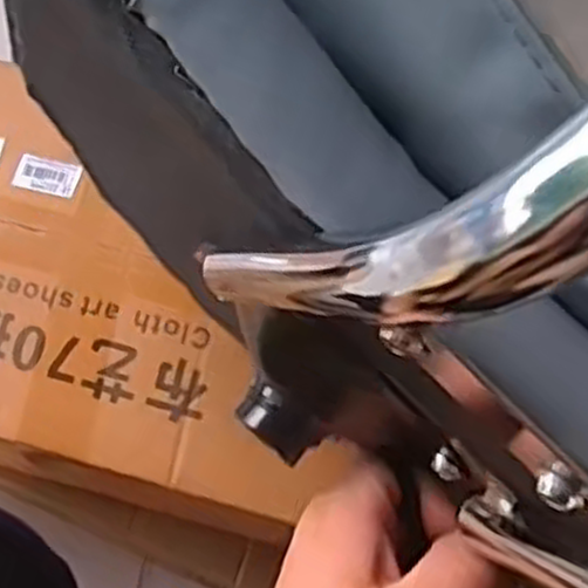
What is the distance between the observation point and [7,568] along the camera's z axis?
41.2cm

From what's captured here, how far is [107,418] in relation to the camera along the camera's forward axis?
608 millimetres

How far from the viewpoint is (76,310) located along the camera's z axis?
2.040 feet

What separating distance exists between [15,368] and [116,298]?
0.086 m

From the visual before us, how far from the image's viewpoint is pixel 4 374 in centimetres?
61.0

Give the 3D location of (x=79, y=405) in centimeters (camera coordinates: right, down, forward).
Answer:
(-14.8, 7.6, 60.8)

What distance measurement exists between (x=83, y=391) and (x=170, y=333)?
0.072 m

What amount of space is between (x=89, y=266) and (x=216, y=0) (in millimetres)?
452

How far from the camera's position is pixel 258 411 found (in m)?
0.353

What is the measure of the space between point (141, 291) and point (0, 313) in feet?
0.337

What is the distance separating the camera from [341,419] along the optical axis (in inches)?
14.30

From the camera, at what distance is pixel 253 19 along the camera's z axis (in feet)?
0.666

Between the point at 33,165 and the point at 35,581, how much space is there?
1.119ft

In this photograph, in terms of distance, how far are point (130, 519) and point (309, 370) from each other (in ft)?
1.351

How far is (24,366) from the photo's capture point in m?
0.611

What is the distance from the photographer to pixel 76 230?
25.32 inches

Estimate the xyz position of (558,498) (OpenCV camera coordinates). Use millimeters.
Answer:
(62, 48, 243)

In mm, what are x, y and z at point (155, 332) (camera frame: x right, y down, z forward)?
(-98, 27, 624)
